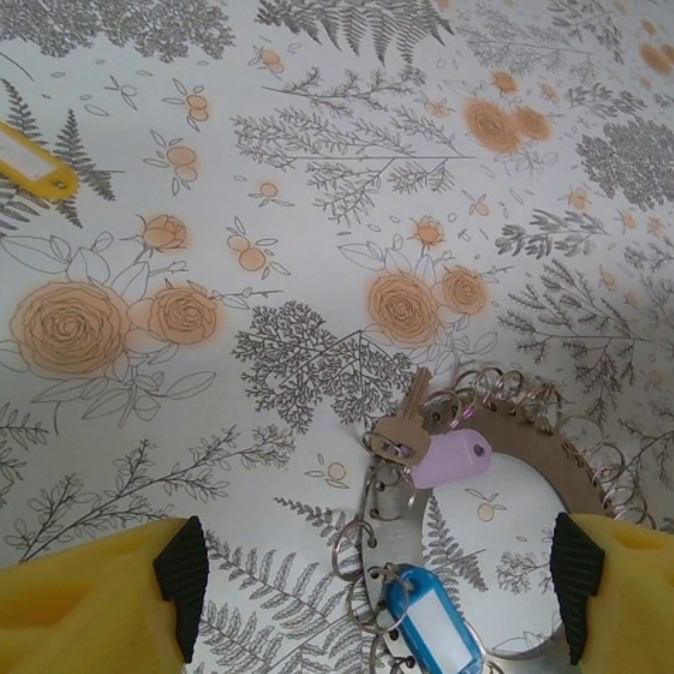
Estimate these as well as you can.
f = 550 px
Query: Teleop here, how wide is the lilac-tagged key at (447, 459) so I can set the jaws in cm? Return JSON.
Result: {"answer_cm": 2.1}
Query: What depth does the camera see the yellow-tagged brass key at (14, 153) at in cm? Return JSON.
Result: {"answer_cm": 22.1}
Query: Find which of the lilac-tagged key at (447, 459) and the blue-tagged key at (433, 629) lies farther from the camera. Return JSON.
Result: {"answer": "lilac-tagged key"}
